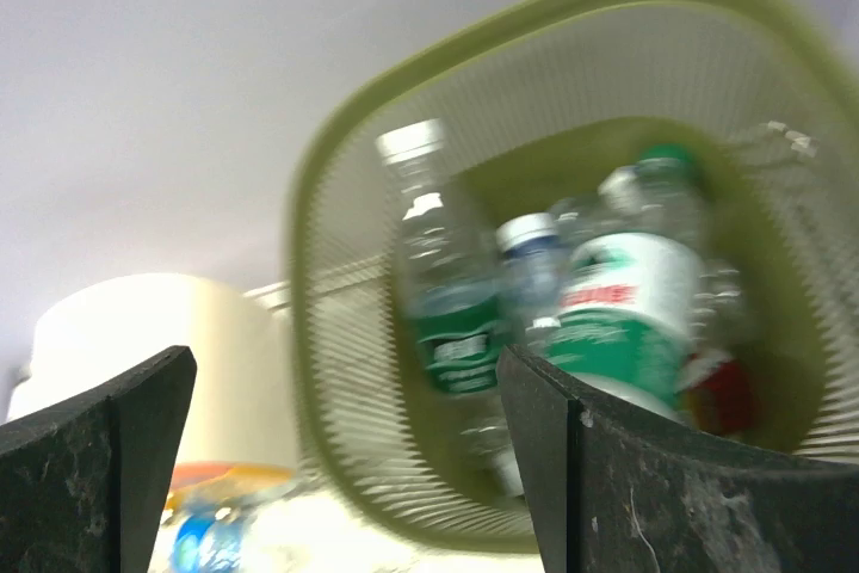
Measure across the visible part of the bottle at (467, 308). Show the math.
Physical size ~ 5.8 cm
Endpoints: (408, 319), (501, 302)
Size in pixels = sqrt((501 - 408)**2 + (319 - 302)**2) = 95 px
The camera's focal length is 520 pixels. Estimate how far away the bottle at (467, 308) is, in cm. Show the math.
Depth = focal length * physical size / size in pixels = 520 * 5.8 / 95 = 31.7 cm
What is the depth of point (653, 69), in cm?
27.4
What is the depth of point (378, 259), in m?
0.348
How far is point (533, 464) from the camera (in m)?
0.119
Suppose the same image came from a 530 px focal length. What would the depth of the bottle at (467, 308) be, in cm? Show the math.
Depth = focal length * physical size / size in pixels = 530 * 5.8 / 95 = 32.4 cm
